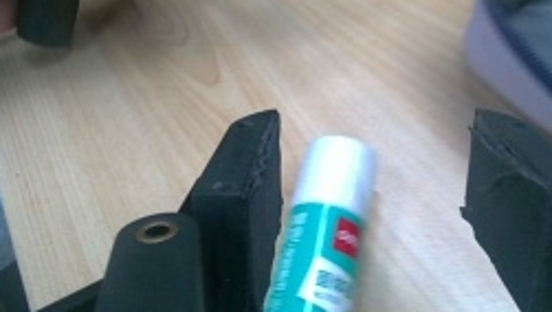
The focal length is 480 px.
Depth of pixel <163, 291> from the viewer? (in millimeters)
That's 60 millimeters.
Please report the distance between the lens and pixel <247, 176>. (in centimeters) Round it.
Roughly 8 centimeters.
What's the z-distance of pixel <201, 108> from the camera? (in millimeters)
Maybe 213 millimeters.
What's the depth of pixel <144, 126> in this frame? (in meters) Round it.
0.22 meters.
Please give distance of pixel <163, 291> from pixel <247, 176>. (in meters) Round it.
Close to 0.02 meters.
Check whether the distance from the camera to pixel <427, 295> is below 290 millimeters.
yes
